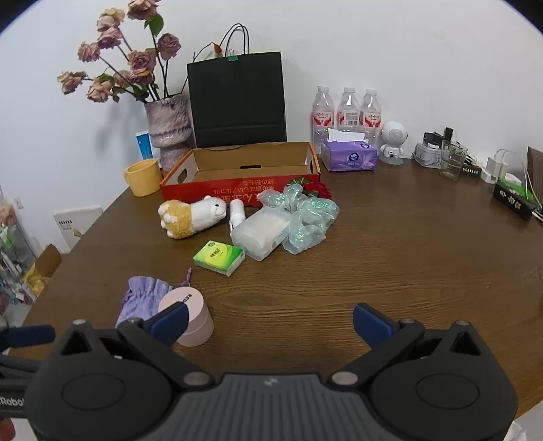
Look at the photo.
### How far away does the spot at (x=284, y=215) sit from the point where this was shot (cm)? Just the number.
40.7

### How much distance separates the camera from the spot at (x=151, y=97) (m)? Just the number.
0.567

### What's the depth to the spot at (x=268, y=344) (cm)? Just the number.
27.8

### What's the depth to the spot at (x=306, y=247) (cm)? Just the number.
39.3

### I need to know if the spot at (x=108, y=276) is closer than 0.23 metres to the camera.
No.

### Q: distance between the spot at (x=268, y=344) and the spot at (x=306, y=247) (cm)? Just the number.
17.0

